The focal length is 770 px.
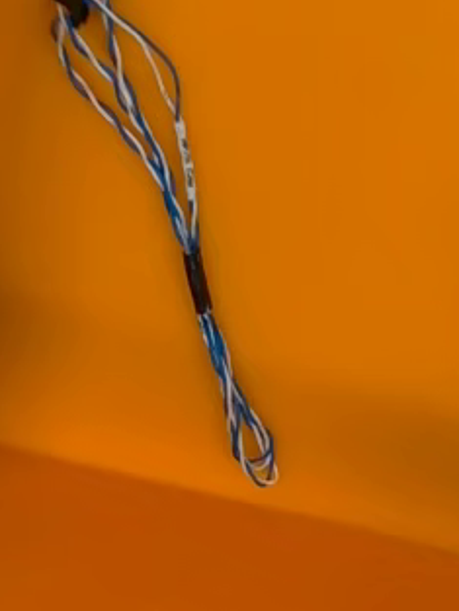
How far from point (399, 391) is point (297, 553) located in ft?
0.189

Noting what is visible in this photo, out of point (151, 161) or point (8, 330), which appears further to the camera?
point (8, 330)

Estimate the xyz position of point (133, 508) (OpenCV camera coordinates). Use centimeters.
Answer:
(-2.8, 6.0, 23.1)

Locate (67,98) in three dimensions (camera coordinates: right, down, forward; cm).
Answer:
(-4.1, -5.3, 19.6)

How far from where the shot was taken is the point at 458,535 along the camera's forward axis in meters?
0.250

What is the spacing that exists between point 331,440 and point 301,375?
0.024 meters

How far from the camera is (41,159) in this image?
0.202 m

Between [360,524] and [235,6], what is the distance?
16.1 cm

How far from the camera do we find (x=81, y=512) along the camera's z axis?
224 millimetres

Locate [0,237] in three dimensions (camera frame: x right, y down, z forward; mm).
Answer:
(-62, -19, 211)

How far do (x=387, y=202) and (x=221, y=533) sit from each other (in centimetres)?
10.9

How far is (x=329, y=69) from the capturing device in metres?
0.193

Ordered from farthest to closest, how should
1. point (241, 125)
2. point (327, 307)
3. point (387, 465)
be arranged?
point (387, 465)
point (327, 307)
point (241, 125)

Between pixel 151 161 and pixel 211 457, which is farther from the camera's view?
pixel 211 457

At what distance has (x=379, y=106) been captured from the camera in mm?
196

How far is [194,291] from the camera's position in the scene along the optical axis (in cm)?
21.2

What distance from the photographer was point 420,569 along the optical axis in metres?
0.242

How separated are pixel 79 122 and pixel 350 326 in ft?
0.306

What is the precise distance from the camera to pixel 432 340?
8.75 inches

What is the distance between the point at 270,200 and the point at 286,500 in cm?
9.8

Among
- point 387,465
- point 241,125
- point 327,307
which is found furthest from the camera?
point 387,465

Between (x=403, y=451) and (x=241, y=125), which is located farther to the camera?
(x=403, y=451)

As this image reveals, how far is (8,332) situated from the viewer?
0.222m
